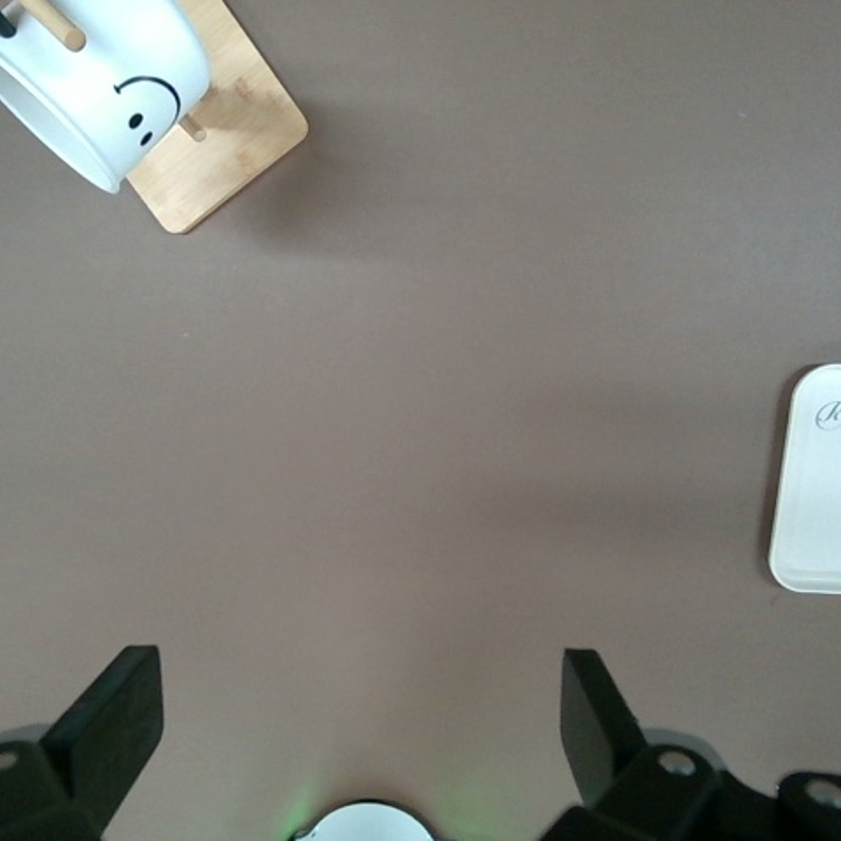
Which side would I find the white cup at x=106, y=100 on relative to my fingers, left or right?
Left

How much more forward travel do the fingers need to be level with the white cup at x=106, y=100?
0.188 m

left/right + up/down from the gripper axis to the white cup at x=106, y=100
0.138 m to the left, 0.208 m up

